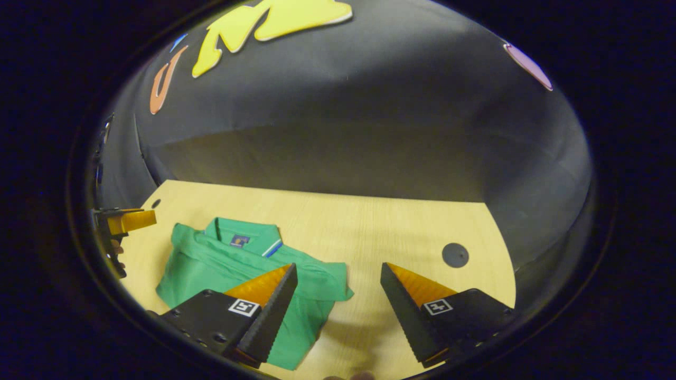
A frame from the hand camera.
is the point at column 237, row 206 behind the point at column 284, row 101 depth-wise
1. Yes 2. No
1

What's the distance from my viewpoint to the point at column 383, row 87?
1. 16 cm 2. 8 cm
1

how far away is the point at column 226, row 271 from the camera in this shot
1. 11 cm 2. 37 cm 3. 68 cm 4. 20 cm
4

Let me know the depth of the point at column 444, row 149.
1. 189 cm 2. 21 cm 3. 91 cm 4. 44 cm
2

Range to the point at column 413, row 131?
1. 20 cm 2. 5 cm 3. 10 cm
1

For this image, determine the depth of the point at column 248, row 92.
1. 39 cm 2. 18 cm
2

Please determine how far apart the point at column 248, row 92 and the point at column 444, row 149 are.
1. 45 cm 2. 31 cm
2

